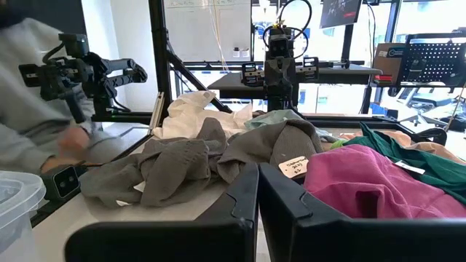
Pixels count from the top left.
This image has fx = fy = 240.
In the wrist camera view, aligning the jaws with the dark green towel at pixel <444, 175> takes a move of 28.5 cm right and 12.0 cm down.
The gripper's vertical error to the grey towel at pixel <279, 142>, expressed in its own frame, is 11.4 cm down.
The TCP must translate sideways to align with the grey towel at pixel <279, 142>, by 6.7 cm right.
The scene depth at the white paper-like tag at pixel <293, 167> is 39.3 cm.
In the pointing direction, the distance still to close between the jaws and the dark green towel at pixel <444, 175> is 19.6 cm.
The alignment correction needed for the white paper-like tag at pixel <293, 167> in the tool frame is 8.3 cm right and 13.7 cm down.
